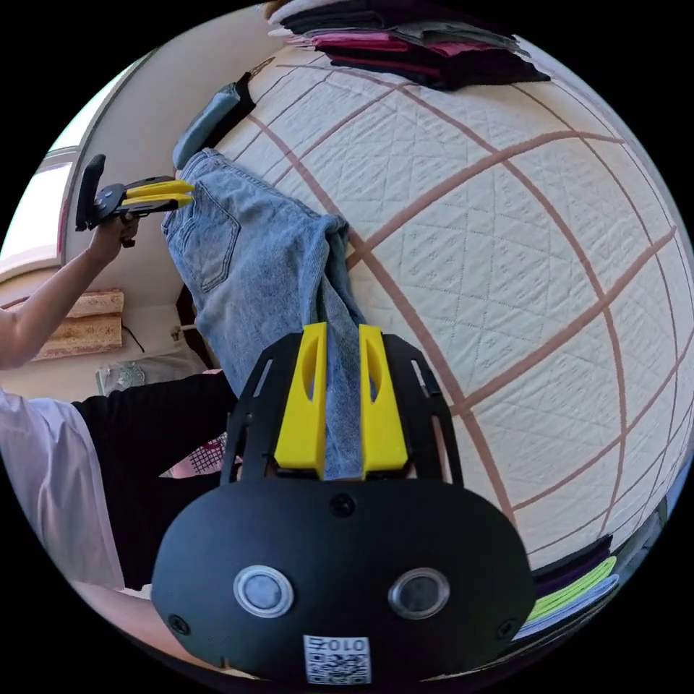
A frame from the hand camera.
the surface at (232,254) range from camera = 329 mm
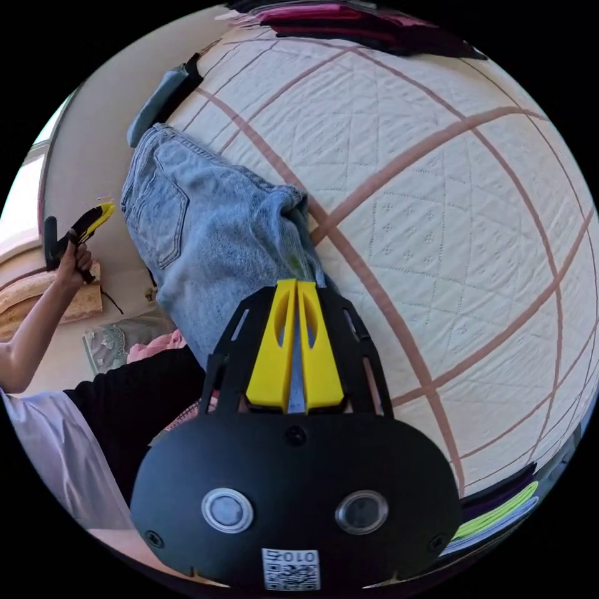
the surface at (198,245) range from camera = 232 mm
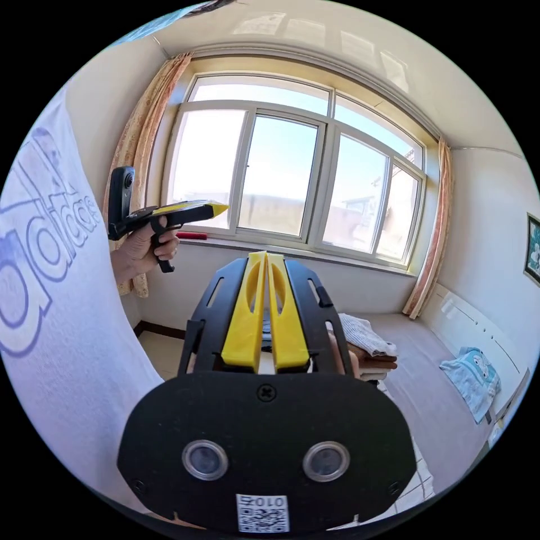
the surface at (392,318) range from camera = 1693 mm
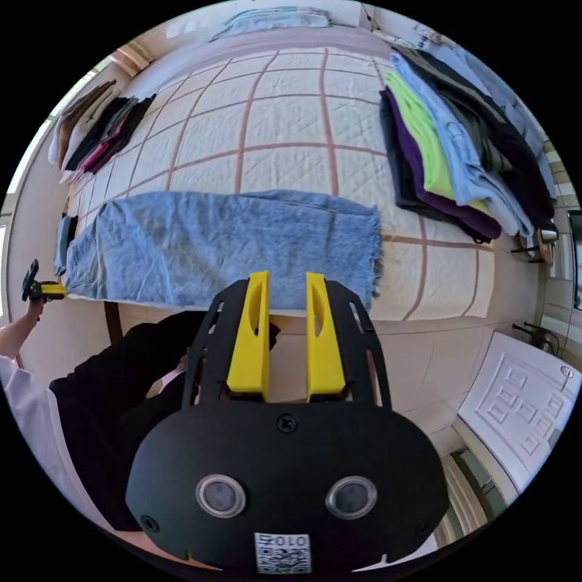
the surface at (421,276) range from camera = 319 mm
